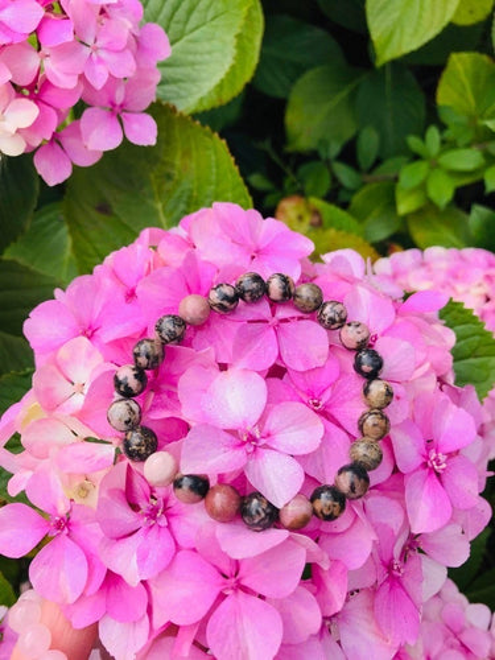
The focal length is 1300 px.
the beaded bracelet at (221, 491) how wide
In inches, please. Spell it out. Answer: Three inches
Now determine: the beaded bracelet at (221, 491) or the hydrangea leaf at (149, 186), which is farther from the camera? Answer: The hydrangea leaf
